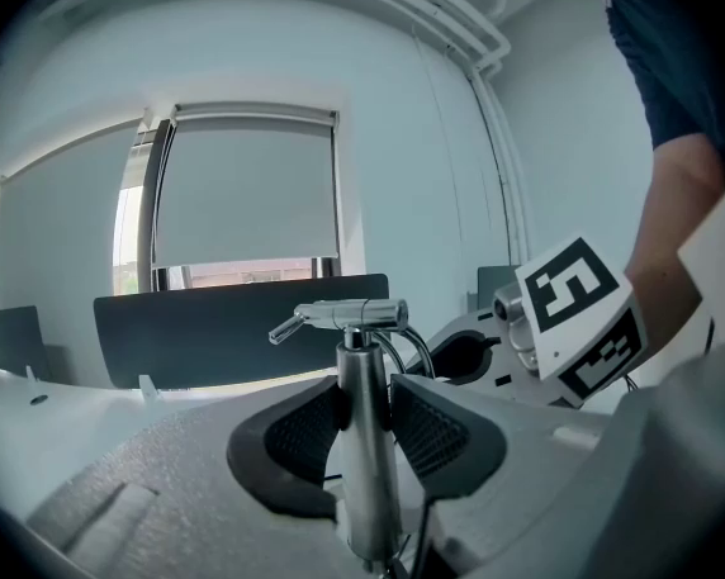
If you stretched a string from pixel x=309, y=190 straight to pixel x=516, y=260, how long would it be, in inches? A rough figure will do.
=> 50
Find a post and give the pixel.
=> x=368, y=368
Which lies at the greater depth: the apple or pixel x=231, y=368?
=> Not in frame
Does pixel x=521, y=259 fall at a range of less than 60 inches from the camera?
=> Yes
